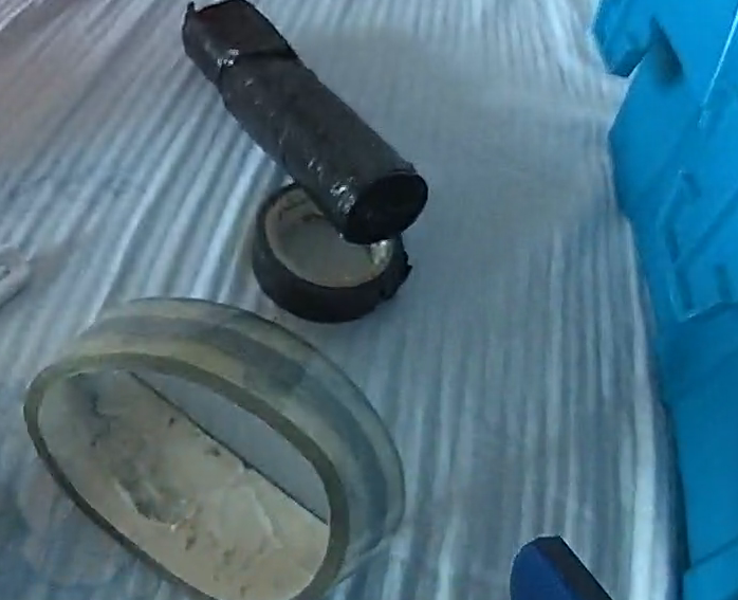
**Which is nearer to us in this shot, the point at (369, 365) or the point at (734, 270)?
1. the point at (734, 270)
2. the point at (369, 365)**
1.

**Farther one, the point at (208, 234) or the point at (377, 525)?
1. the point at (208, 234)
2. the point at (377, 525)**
1.

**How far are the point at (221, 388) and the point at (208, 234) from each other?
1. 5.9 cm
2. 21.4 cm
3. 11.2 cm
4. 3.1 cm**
3.

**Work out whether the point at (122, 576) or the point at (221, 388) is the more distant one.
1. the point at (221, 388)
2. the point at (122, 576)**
2.

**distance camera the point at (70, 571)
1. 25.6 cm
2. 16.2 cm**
2.

